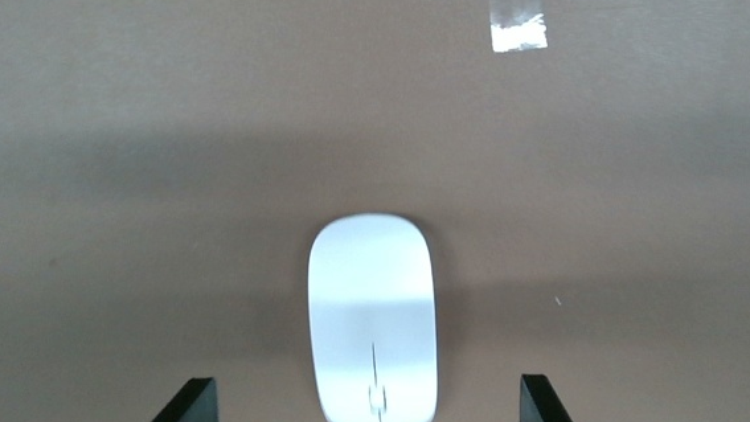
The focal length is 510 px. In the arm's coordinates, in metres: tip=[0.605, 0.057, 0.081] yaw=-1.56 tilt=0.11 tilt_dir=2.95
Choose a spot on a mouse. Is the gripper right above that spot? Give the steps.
Mouse: at (371, 326)
Where the gripper would land: (385, 287)
Error right in the image ≈ -0.008 m
Error up in the image ≈ -0.019 m
Image right, in the arm's axes = (cos(yaw), sin(yaw)) = (cos(-1.56), sin(-1.56)) = (0.011, -1.000)
Image up, in the arm's axes = (-sin(yaw), cos(yaw)) = (1.000, 0.011)
Move = error right * image right + error up * image up = -0.008 * (0.011, -1.000) + (-0.019) * (1.000, 0.011) = (-0.019, 0.008) m
New position = tip + move = (0.605, 0.057) + (-0.019, 0.008) = (0.586, 0.065) m
Distance to move = sqrt((-0.019)^2 + 0.008^2) = 0.021 m
Lined up (within 0.02 m)? 0.021 >= 0.02, so no
